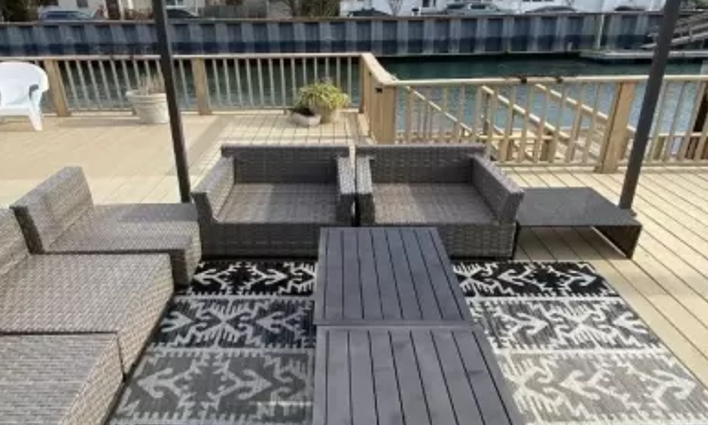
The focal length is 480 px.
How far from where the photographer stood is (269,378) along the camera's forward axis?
2.22 meters

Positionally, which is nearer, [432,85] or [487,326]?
[487,326]

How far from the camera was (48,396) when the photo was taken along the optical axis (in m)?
1.68

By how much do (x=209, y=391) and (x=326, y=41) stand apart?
20397mm

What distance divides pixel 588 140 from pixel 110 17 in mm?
32131

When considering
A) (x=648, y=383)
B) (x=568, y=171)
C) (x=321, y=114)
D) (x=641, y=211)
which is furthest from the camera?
(x=321, y=114)

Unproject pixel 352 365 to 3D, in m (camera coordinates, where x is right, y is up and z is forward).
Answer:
(-0.02, -0.53, 1.74)

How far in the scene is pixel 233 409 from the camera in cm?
205

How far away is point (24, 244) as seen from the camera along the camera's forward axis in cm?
252

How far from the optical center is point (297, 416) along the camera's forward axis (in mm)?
2030

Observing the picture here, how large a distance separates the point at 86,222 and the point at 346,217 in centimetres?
165

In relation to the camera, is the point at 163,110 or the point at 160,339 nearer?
the point at 160,339

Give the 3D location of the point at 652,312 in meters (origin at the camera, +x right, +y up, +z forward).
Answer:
(1.61, -0.53, 2.77)

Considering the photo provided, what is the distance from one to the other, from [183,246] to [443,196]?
1.80 meters

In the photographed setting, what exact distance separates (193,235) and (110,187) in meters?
1.84

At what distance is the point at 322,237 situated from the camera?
266 centimetres

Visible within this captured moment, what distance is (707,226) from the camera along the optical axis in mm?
3683

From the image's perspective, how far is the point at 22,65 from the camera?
600 cm

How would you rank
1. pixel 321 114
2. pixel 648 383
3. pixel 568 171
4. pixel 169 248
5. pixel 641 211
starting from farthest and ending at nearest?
pixel 321 114
pixel 568 171
pixel 641 211
pixel 169 248
pixel 648 383

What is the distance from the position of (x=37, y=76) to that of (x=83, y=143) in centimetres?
142

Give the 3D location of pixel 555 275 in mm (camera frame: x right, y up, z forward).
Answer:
(1218, -371, 3070)

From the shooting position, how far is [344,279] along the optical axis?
230 cm

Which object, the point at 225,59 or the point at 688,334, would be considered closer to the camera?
the point at 688,334
